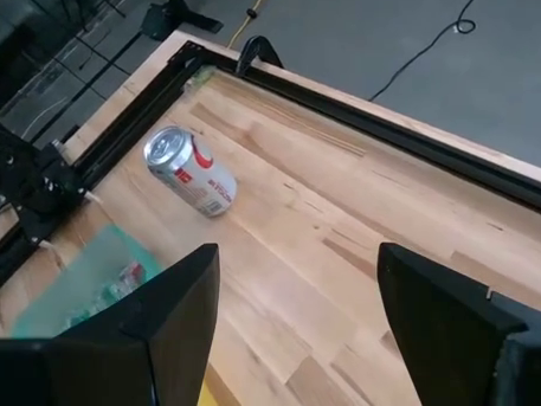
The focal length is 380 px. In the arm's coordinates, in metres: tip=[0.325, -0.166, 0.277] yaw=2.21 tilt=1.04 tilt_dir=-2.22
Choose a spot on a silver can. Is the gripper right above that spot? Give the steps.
Silver can: at (188, 168)
Spot straight below the gripper: (427, 393)
Offset right in the picture ≈ -0.193 m
Offset up in the picture ≈ 0.225 m
Picture right, in the arm's axes = (cos(yaw), sin(yaw)) = (cos(2.21), sin(2.21)) = (-0.597, 0.803)
Picture up, in the arm's axes = (-sin(yaw), cos(yaw)) = (-0.803, -0.597)
Move = offset right · picture right + offset up · picture up = -0.193 · (-0.597, 0.803) + 0.225 · (-0.803, -0.597) = (-0.065, -0.289) m
Goal = tip + move = (0.325, -0.166) + (-0.065, -0.289) = (0.260, -0.455) m
Distance to move = √((-0.065)² + (-0.289)²) = 0.296 m
Lined up (within 0.02 m)? 0.296 ≥ 0.02, so no
